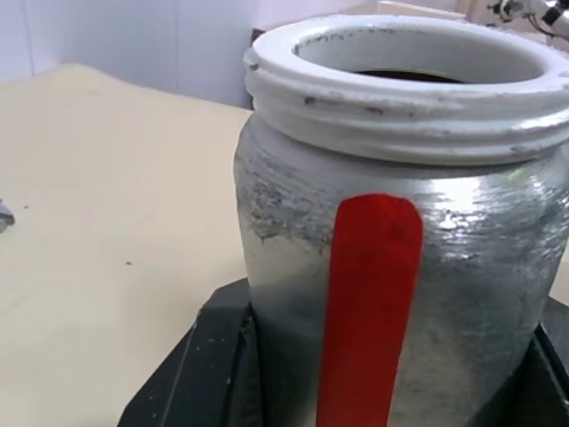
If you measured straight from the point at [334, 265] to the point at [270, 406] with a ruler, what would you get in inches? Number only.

1.1

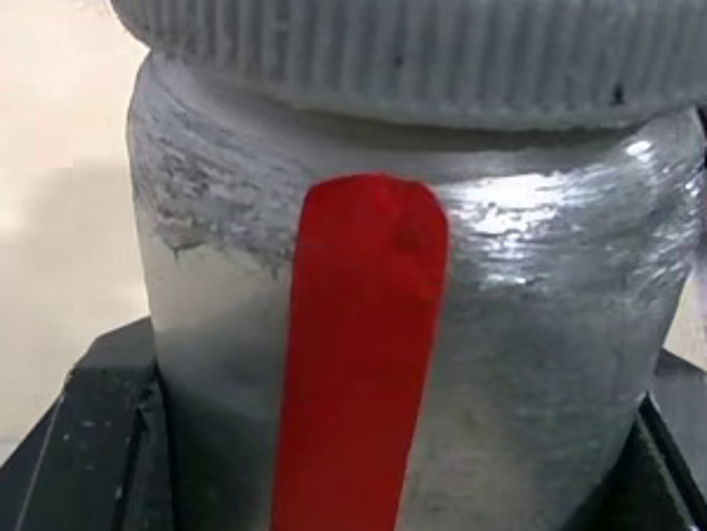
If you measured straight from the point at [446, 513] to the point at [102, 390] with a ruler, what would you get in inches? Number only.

1.1

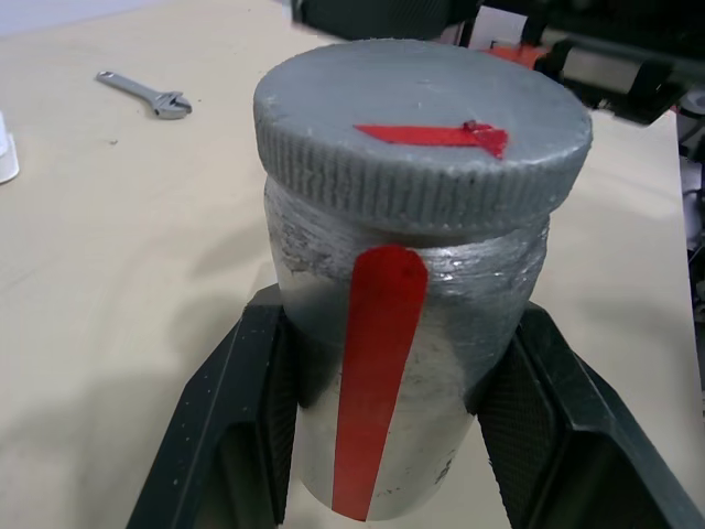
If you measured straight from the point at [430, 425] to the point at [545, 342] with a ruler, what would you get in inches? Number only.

0.9

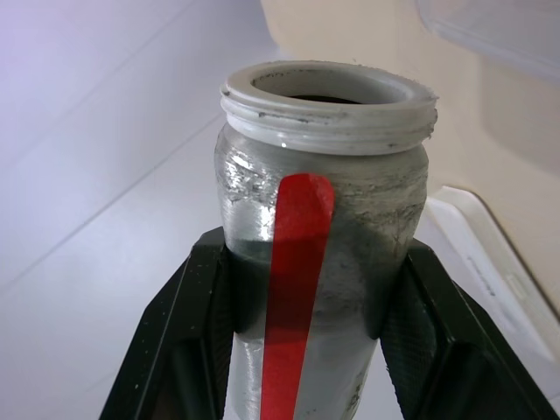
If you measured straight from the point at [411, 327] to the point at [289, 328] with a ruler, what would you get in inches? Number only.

1.0

